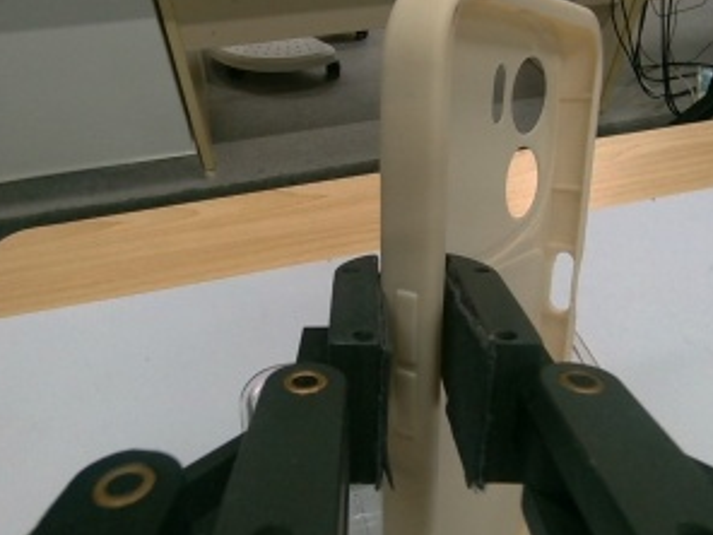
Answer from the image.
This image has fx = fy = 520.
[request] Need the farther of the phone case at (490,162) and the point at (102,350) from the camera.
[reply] the point at (102,350)
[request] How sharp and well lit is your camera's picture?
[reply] The picture is a little soft and grainy, with fairly even, muted indoor light.
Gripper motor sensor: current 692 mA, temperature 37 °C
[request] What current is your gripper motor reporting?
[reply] 692 mA
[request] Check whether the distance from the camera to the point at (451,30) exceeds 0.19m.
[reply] no
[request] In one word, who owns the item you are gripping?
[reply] Unknown
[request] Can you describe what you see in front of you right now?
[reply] My two dark gripper fingers are closed around the edge of a cream-coloured phone case, which stands upright between them. Behind it is a white surface with a wood-look edge, and farther back there is a grey floor, some furniture and a few dark cables. Something clear and rounded is partly hidden behind my gripper.
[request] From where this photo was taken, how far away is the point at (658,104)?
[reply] 1.593m
